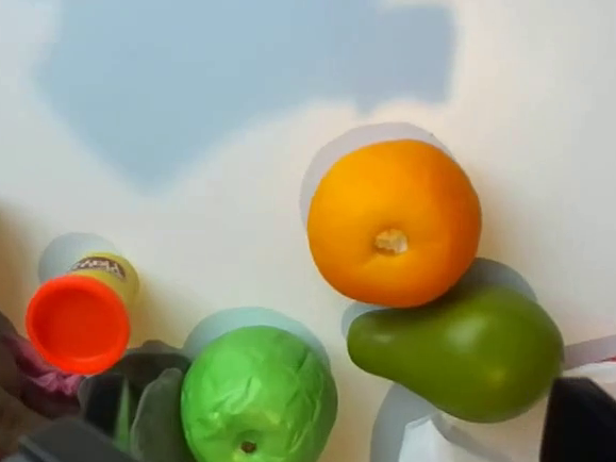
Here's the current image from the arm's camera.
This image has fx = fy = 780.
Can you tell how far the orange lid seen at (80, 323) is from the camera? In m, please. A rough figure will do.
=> Around 0.37 m.
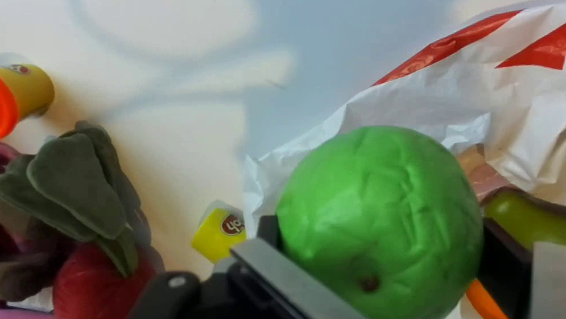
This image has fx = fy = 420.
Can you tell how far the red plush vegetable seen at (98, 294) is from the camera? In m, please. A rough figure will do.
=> Around 0.32 m.
